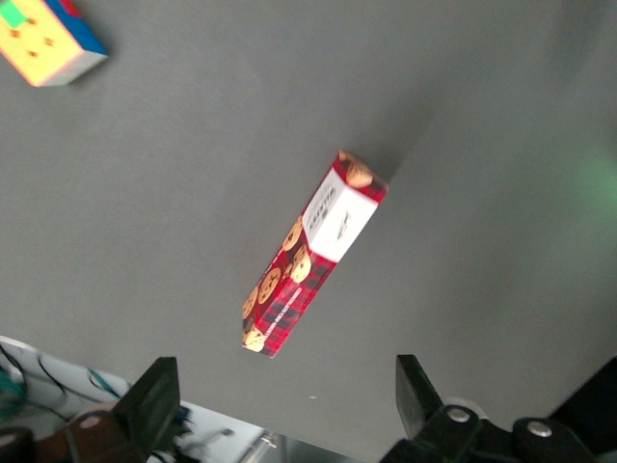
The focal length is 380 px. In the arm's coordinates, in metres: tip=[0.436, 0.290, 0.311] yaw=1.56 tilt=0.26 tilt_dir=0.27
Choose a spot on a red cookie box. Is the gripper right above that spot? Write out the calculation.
Red cookie box: pixel (310, 256)
Spot straight below the gripper: (280, 178)
Gap right in the picture ~ 0.028 m
Gap up in the picture ~ -0.061 m
Picture right, in the arm's axes = (cos(yaw), sin(yaw)) = (cos(1.56), sin(1.56)) = (0.011, 1.000)
Picture up, in the arm's axes = (-sin(yaw), cos(yaw)) = (-1.000, 0.011)
Move = gap right * picture right + gap up * picture up = 0.028 * (0.011, 1.000) + (-0.061) * (-1.000, 0.011) = (0.061, 0.027) m
Target = tip + move = (0.436, 0.290) + (0.061, 0.027) = (0.497, 0.317) m
Distance to move = sqrt(0.061**2 + 0.027**2) = 0.067 m
Lined up (within 0.02 m)? 0.067 >= 0.02, so no
